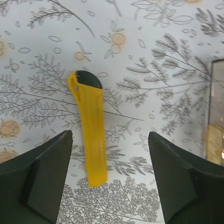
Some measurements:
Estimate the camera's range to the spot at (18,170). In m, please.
0.07 meters
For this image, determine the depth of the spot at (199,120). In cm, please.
20 centimeters
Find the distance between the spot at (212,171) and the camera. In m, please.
0.07 meters
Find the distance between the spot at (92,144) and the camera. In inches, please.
7 inches
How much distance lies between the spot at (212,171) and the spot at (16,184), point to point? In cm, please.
7 centimeters
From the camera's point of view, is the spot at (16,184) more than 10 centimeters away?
No
